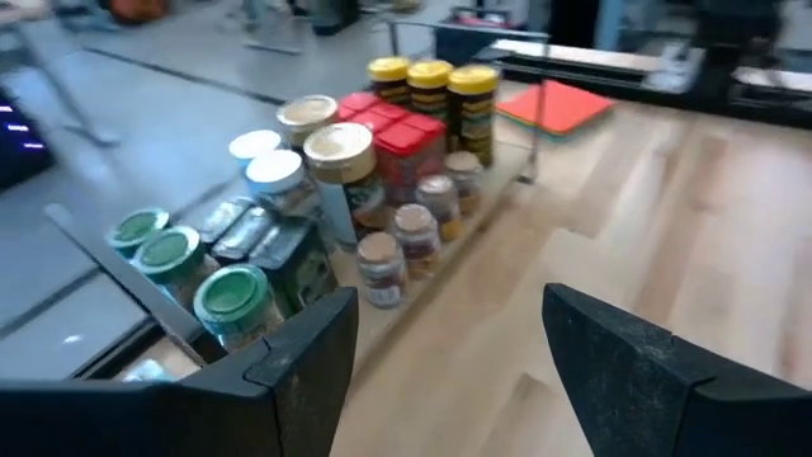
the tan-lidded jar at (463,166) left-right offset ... 4 centimetres right
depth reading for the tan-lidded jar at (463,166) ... 39 centimetres
